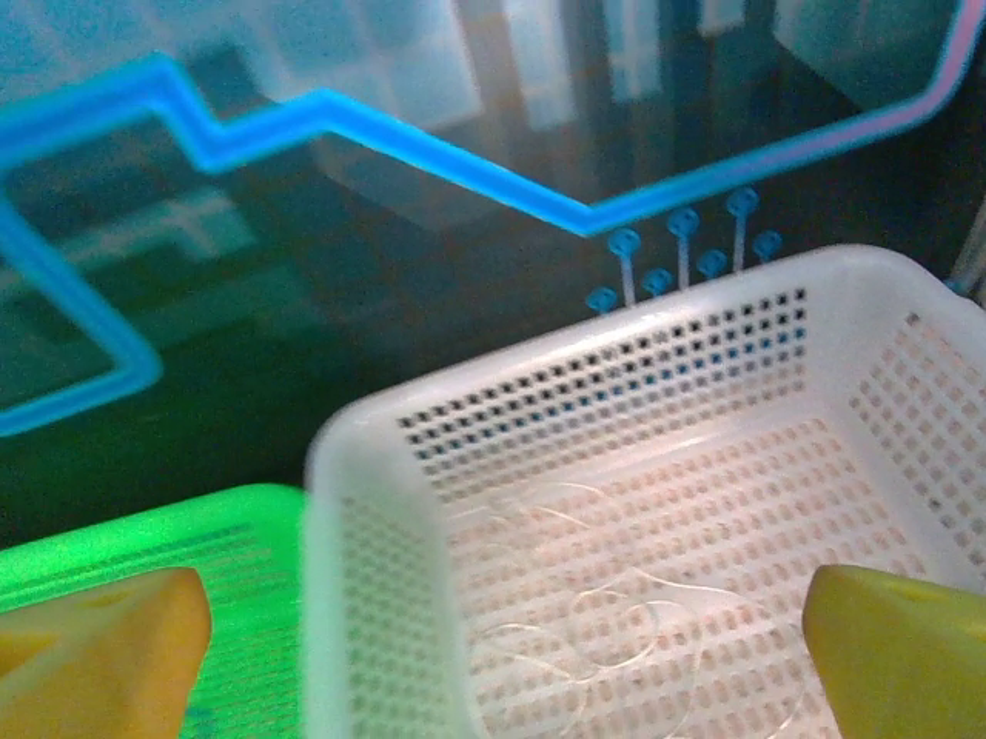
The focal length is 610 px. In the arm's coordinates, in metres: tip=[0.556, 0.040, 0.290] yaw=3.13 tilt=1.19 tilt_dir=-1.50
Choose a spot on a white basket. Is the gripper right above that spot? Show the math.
White basket: pixel (570, 531)
Where the gripper would land: below the picture
Offset right in the picture ~ -0.016 m
Offset up in the picture ~ 0.141 m
Picture right, in the arm's axes = (cos(yaw), sin(yaw)) = (cos(3.13), sin(3.13)) = (-1.000, 0.012)
Picture up, in the arm's axes = (-sin(yaw), cos(yaw)) = (-0.012, -1.000)
Move = offset right * picture right + offset up * picture up = -0.016 * (-1.000, 0.012) + 0.141 * (-0.012, -1.000) = (0.014, -0.141) m
Goal = tip + move = (0.556, 0.040) + (0.014, -0.141) = (0.570, -0.101) m
Length of the move = sqrt(0.014**2 + (-0.141)**2) = 0.142 m
Lined up (within 0.02 m)? 0.142 >= 0.02, so no
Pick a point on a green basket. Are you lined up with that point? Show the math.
Green basket: pixel (234, 535)
Where the gripper would land: below the picture
Offset right in the picture ~ -0.206 m
Offset up in the picture ~ 0.130 m
Picture right, in the arm's axes = (cos(yaw), sin(yaw)) = (cos(3.13), sin(3.13)) = (-1.000, 0.012)
Picture up, in the arm's axes = (-sin(yaw), cos(yaw)) = (-0.012, -1.000)
Move = offset right * picture right + offset up * picture up = -0.206 * (-1.000, 0.012) + 0.130 * (-0.012, -1.000) = (0.204, -0.132) m
Goal = tip + move = (0.556, 0.040) + (0.204, -0.132) = (0.760, -0.092) m
Length of the move = sqrt(0.204**2 + (-0.132)**2) = 0.243 m
Lined up (within 0.02 m)? 0.243 >= 0.02, so no
